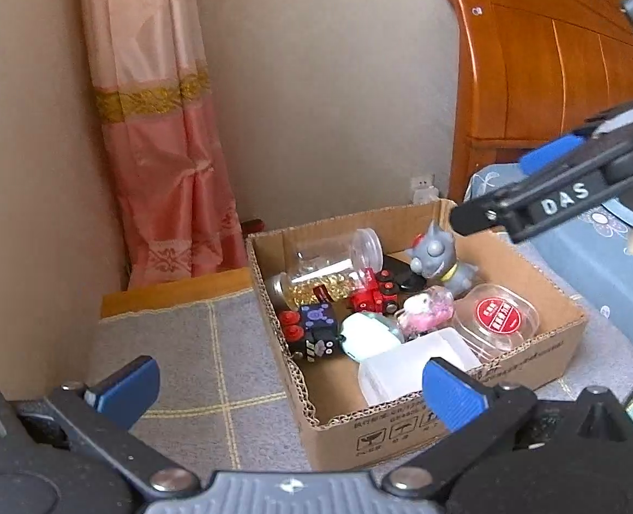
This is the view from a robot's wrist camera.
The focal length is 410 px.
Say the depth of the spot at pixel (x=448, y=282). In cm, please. 39.8 cm
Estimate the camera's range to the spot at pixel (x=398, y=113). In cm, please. 113.1 cm
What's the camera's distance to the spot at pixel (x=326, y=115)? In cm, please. 108.0 cm
